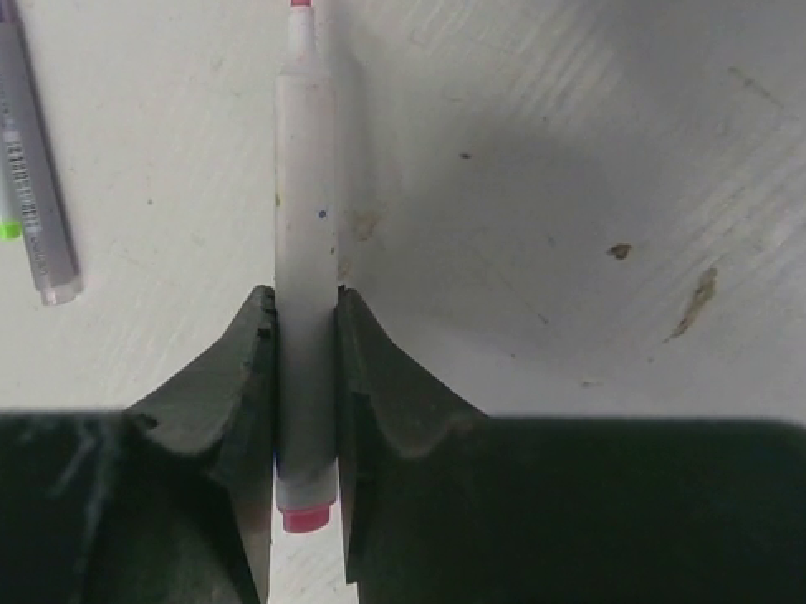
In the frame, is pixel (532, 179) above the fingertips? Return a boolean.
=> true
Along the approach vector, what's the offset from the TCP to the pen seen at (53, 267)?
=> 2.8 cm
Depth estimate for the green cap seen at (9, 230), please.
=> 19.2 cm
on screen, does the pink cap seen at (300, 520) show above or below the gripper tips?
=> below
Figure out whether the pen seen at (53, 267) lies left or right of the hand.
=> left
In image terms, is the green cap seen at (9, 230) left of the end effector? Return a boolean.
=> true
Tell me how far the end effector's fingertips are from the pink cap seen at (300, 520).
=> 4.7 cm
